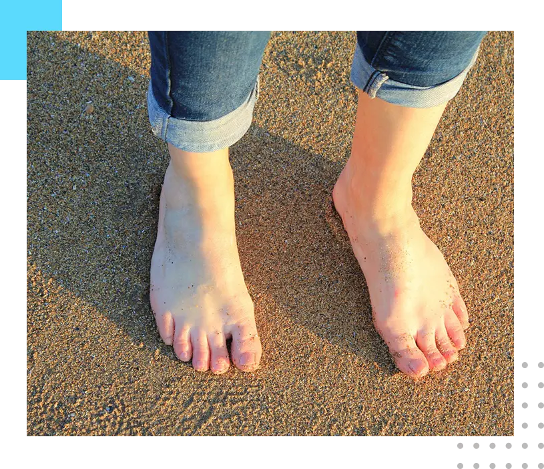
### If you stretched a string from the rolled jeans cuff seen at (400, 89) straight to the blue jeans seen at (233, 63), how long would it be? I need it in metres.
approx. 0.155 m

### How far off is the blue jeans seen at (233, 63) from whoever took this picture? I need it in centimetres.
approx. 58.7 cm

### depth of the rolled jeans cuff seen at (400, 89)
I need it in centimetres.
approx. 64.5 cm

